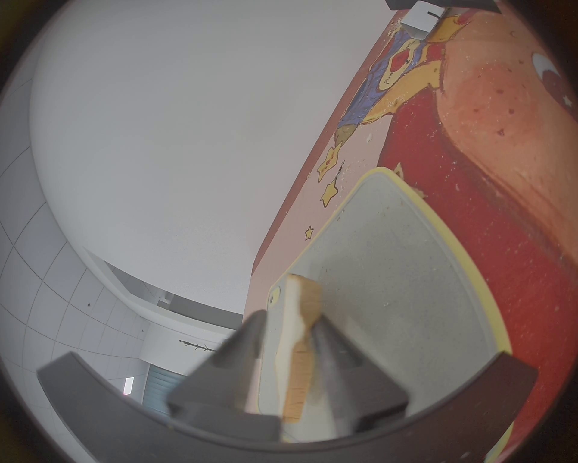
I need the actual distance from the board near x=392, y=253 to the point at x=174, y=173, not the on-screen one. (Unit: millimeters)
As the crow flies, the board near x=392, y=253 to the point at x=174, y=173 is 548 millimeters.
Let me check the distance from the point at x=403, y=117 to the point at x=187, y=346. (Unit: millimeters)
Measured point to point, the point at x=403, y=117 and the point at x=187, y=346 are 5262 millimeters apart.
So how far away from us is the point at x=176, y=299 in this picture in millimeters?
From the look of it, the point at x=176, y=299 is 2082 millimeters from the camera.
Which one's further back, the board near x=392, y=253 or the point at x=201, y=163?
For the board near x=392, y=253 versus the point at x=201, y=163, the deeper object is the point at x=201, y=163.
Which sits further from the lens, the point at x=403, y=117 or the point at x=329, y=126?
In this photo, of the point at x=329, y=126 and the point at x=403, y=117, the more distant one is the point at x=329, y=126.
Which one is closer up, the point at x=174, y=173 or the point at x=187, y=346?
Of the point at x=174, y=173 and the point at x=187, y=346, the one in front from the camera's view is the point at x=174, y=173.
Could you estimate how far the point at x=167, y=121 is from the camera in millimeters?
The point at x=167, y=121 lies at roughly 289 millimeters from the camera.
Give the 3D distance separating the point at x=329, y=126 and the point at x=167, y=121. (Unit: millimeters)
The 3D distance between the point at x=329, y=126 and the point at x=167, y=121 comes to 408 millimeters.
